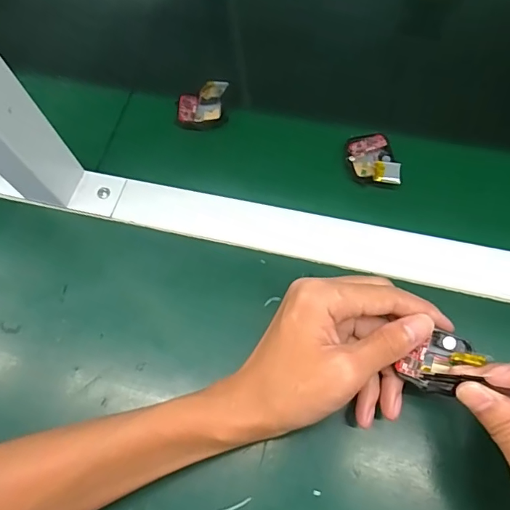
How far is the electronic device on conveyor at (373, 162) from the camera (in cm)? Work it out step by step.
Endpoints: (347, 163), (400, 163)
True size ≈ 4.5 cm
Apparent size = 400 − 347 = 53 px
Focal length ≈ 450 px
Depth = focal length × true size ÷ apparent size = 450 × 4.5 ÷ 53 = 38.2 cm
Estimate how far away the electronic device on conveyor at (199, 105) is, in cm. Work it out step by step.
Endpoints: (176, 110), (223, 110)
True size ≈ 4.2 cm
Apparent size = 223 − 176 = 47 px
Depth = focal length × true size ÷ apparent size = 450 × 4.2 ÷ 47 = 40.2 cm
